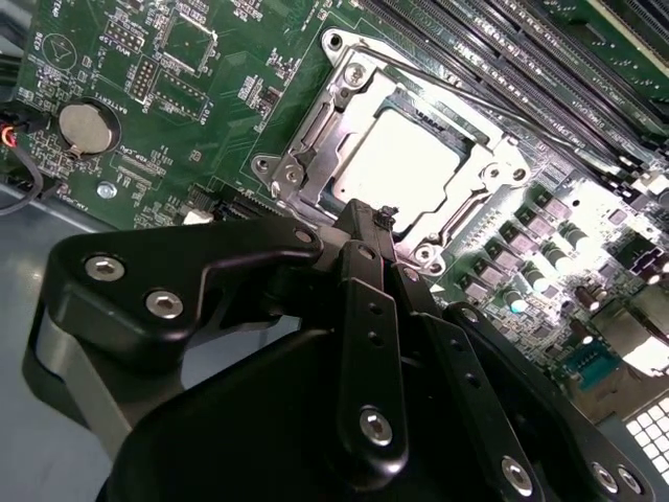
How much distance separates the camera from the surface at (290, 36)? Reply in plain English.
The distance between the lens and the surface at (290, 36) is 15.1 centimeters.
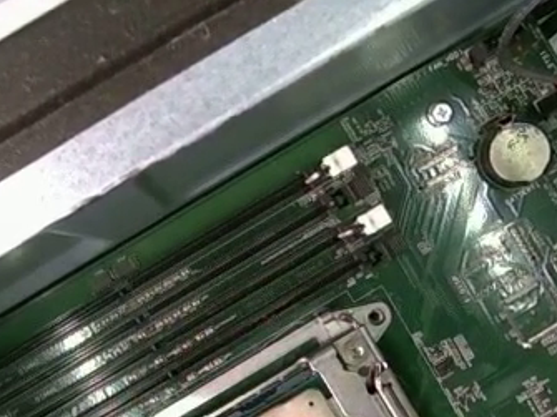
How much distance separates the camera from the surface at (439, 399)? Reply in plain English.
The distance between the lens and the surface at (439, 399) is 21.6 centimeters.
